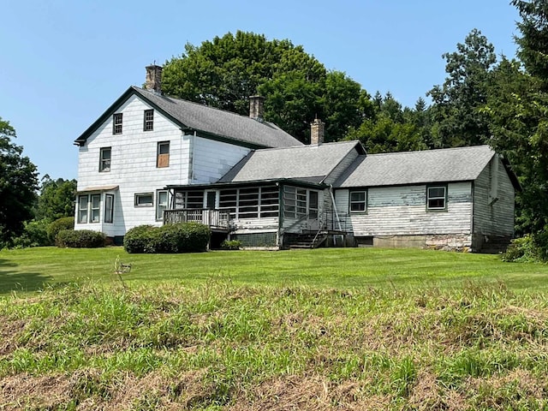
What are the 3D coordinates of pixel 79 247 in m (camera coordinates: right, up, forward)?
(-8.95, -1.91, 34.97)

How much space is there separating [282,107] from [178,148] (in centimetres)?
2080

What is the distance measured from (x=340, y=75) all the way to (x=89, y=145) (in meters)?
24.8

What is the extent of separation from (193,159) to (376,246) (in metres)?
9.46

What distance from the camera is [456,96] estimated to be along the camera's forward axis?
172ft

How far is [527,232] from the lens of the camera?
36.5 metres

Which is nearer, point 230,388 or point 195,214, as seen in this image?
point 230,388

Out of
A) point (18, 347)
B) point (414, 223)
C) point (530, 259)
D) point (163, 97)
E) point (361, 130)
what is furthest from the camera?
point (361, 130)

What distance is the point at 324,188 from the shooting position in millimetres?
33531

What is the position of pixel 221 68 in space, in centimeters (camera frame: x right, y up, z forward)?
(-420, 1096, 6072)

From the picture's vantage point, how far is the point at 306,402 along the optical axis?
27.2ft

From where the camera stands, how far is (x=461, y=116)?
50500 mm

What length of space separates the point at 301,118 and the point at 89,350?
1856 inches

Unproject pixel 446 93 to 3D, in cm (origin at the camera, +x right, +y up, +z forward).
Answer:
(1199, 777, 5291)

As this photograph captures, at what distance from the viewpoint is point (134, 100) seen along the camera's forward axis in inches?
1468

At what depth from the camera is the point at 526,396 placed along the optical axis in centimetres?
777

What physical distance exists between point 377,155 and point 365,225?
4.34m

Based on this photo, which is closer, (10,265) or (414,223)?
(10,265)

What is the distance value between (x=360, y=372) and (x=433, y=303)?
6.91ft

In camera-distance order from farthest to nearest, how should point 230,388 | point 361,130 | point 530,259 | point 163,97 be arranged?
point 361,130
point 163,97
point 530,259
point 230,388

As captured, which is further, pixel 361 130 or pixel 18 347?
pixel 361 130

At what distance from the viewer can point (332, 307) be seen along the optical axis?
425 inches

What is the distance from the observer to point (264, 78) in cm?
5969
